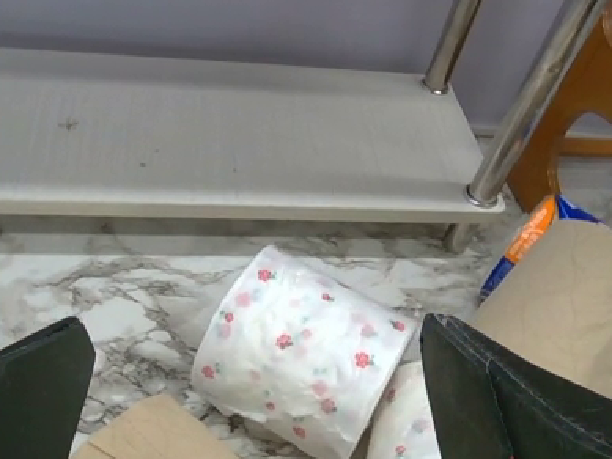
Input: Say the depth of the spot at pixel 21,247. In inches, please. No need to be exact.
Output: Maybe 20 inches.
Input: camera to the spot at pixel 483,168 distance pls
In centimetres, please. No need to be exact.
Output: 52 centimetres.
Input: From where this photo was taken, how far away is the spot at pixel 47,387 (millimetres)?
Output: It's about 119 millimetres away.
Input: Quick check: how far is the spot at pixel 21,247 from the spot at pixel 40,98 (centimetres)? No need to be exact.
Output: Looks like 13 centimetres.
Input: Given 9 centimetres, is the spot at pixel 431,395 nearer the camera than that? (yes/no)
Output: no
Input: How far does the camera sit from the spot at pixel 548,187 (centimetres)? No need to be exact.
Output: The depth is 60 centimetres.
